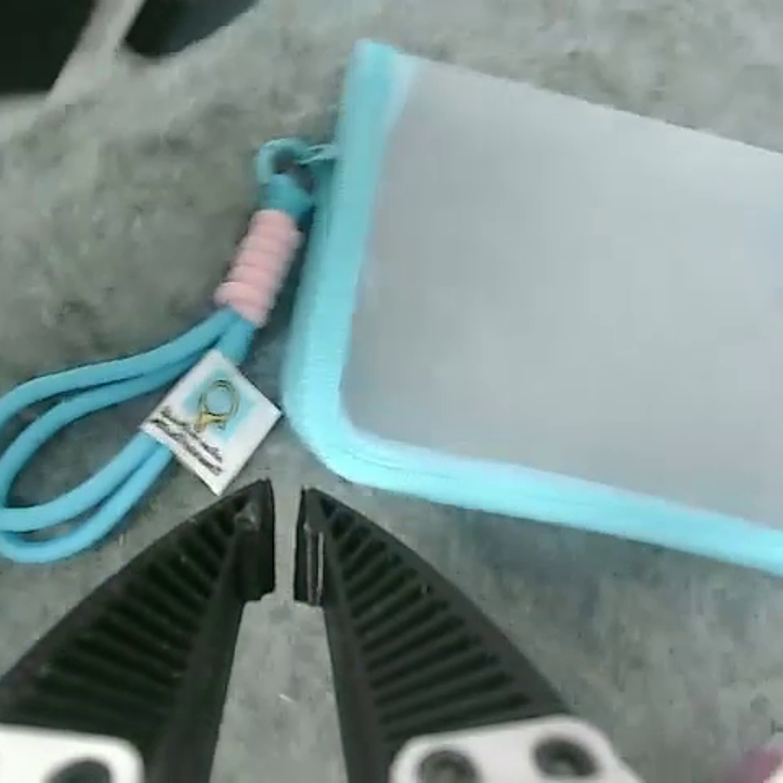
1. Estimate the paper tag seen at (212, 420)'s real width, not how big it looks in the image.
about 2.9 cm
